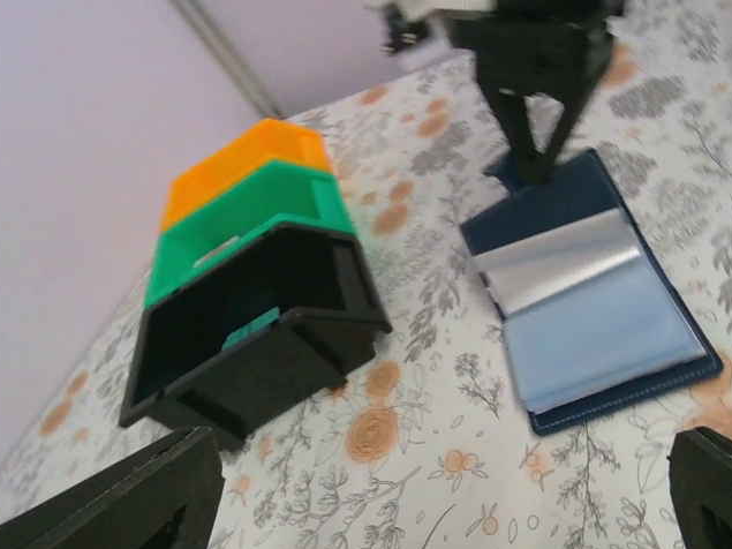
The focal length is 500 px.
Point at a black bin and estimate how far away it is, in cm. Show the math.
Location: (232, 362)
Opposite edges: (122, 425), (365, 268)
Size in pixels = √((365 - 122)² + (425 - 268)²) = 289 px
Physical size ≈ 19.2 cm
Distance = focal length × physical size / size in pixels = 500 × 19.2 / 289 = 33.2 cm
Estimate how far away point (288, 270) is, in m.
0.42
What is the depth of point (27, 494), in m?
0.45
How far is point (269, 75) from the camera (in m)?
0.81
